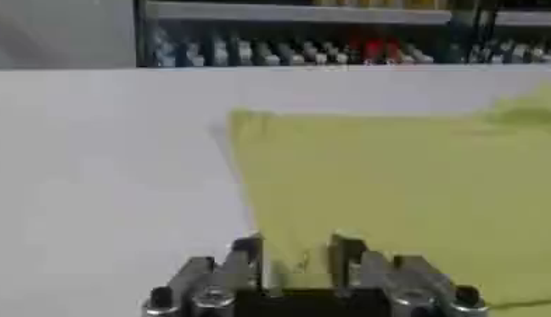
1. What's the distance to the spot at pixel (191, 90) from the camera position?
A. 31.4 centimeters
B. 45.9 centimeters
B.
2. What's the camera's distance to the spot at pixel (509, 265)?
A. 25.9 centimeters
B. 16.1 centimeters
A.
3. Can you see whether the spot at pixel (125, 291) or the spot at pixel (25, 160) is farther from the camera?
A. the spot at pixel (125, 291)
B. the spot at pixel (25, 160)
B.
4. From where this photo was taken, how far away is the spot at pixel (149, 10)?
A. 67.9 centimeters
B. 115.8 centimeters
B.
